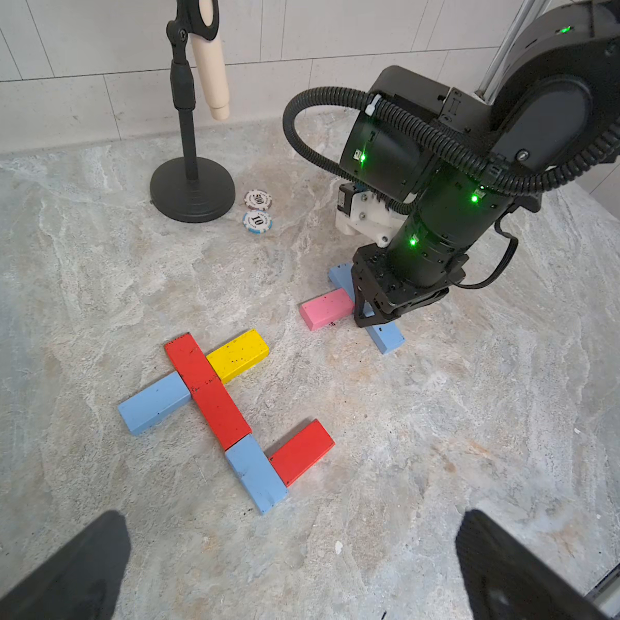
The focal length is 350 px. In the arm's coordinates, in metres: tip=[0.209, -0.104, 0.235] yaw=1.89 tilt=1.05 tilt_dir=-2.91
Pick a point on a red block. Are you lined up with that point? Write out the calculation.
Red block: pixel (310, 444)
Where the gripper would land if lowered straight down: (253, 550)
Error right in the picture: about 0.048 m
Error up in the picture: about 0.080 m
Picture right, in the arm's axes = (cos(yaw), sin(yaw)) = (cos(1.89), sin(1.89)) = (-0.314, 0.949)
Picture up, in the arm's axes = (-sin(yaw), cos(yaw)) = (-0.949, -0.314)
Move = error right * picture right + error up * picture up = 0.048 * (-0.314, 0.949) + 0.080 * (-0.949, -0.314) = (-0.091, 0.020) m
Target = tip + move = (0.209, -0.104) + (-0.091, 0.020) = (0.118, -0.084) m
Distance to move = sqrt((-0.091)^2 + 0.020^2) = 0.093 m
Lined up (within 0.02 m)? 0.093 >= 0.02, so no
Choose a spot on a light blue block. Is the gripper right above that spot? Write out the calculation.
Light blue block: pixel (248, 459)
Where the gripper would land if lowered straight down: (253, 550)
Error right in the picture: about -0.009 m
Error up in the picture: about 0.065 m
Picture right, in the arm's axes = (cos(yaw), sin(yaw)) = (cos(1.89), sin(1.89)) = (-0.314, 0.949)
Picture up, in the arm's axes = (-sin(yaw), cos(yaw)) = (-0.949, -0.314)
Move = error right * picture right + error up * picture up = -0.009 * (-0.314, 0.949) + 0.065 * (-0.949, -0.314) = (-0.059, -0.029) m
Target = tip + move = (0.209, -0.104) + (-0.059, -0.029) = (0.150, -0.133) m
Distance to move = sqrt((-0.059)^2 + (-0.029)^2) = 0.066 m
Lined up (within 0.02 m)? 0.066 >= 0.02, so no
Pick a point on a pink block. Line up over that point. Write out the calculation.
Pink block: pixel (327, 308)
Where the gripper would land if lowered straight down: (253, 550)
Error right in the picture: about 0.072 m
Error up in the picture: about 0.226 m
Picture right, in the arm's axes = (cos(yaw), sin(yaw)) = (cos(1.89), sin(1.89)) = (-0.314, 0.949)
Picture up, in the arm's axes = (-sin(yaw), cos(yaw)) = (-0.949, -0.314)
Move = error right * picture right + error up * picture up = 0.072 * (-0.314, 0.949) + 0.226 * (-0.949, -0.314) = (-0.237, -0.003) m
Target = tip + move = (0.209, -0.104) + (-0.237, -0.003) = (-0.028, -0.107) m
Distance to move = sqrt((-0.237)^2 + (-0.003)^2) = 0.237 m
Already lined up (within 0.02 m)? 0.237 >= 0.02, so no
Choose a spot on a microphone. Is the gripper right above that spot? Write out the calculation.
Microphone: pixel (206, 50)
Where the gripper would land if lowered straight down: (253, 550)
Error right in the picture: about -0.084 m
Error up in the picture: about 0.423 m
Picture right, in the arm's axes = (cos(yaw), sin(yaw)) = (cos(1.89), sin(1.89)) = (-0.314, 0.949)
Picture up, in the arm's axes = (-sin(yaw), cos(yaw)) = (-0.949, -0.314)
Move = error right * picture right + error up * picture up = -0.084 * (-0.314, 0.949) + 0.423 * (-0.949, -0.314) = (-0.375, -0.213) m
Target = tip + move = (0.209, -0.104) + (-0.375, -0.213) = (-0.166, -0.317) m
Distance to move = sqrt((-0.375)^2 + (-0.213)^2) = 0.431 m
Lined up (within 0.02 m)? 0.431 >= 0.02, so no
